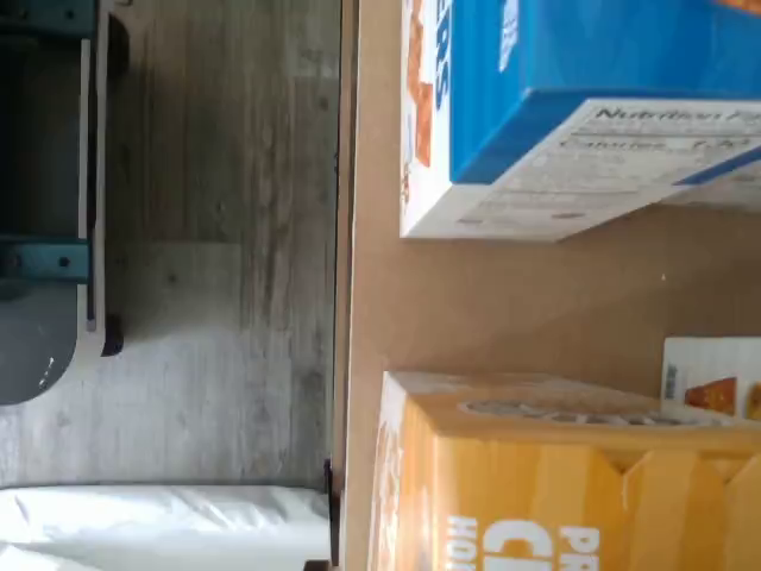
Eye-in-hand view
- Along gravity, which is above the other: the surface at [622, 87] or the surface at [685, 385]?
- The surface at [622, 87].
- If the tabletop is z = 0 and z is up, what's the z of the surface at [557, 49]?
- 21.0 cm.
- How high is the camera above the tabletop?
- 32.3 cm.
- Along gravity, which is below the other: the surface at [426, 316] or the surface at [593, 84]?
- The surface at [426, 316].
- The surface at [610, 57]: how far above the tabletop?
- 21.1 cm.
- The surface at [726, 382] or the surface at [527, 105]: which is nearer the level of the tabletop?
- The surface at [726, 382].
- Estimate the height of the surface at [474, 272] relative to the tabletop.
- 0.0 cm.
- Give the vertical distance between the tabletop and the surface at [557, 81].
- 20.9 cm.
